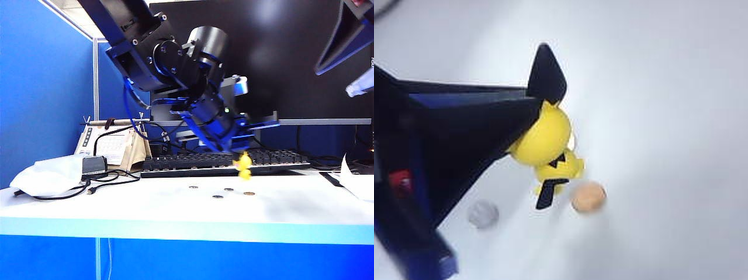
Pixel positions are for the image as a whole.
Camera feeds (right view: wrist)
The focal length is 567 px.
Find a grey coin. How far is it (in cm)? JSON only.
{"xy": [483, 214], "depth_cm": 34.1}
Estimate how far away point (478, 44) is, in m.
0.415
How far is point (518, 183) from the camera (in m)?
0.346
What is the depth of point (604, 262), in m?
0.304
